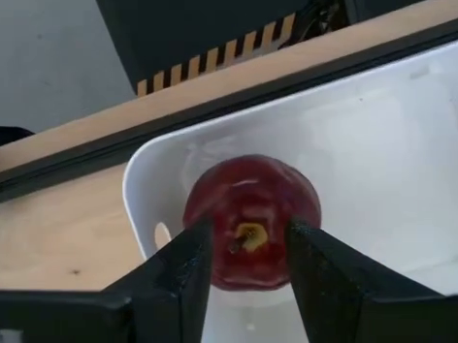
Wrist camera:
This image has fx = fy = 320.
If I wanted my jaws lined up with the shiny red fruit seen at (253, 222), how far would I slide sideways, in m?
That's 0.005 m right.
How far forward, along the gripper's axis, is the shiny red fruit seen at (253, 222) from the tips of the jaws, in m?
It's 0.021 m.
